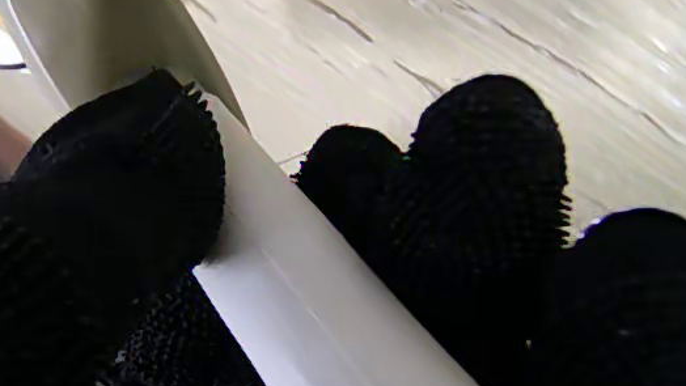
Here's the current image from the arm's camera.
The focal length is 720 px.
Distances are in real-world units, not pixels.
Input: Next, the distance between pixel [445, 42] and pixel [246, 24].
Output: 7.1cm
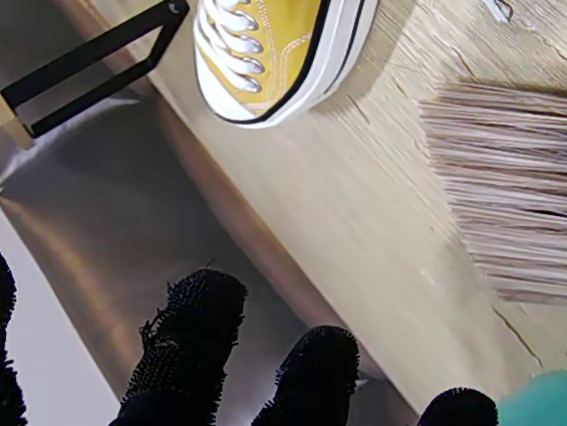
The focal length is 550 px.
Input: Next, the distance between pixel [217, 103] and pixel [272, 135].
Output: 9.1cm
